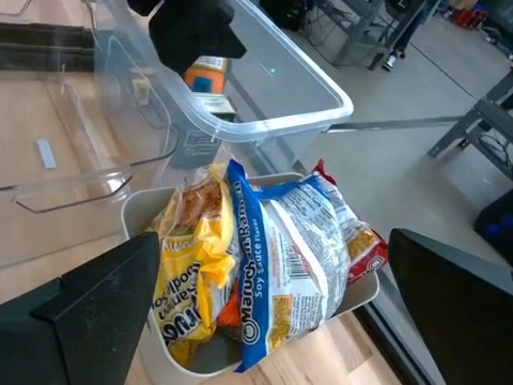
Q: From fingertips to the white tub located at (150, 209), what's the distance? Measure in cm. Roughly is fine. Leave out the unit.
A: 18
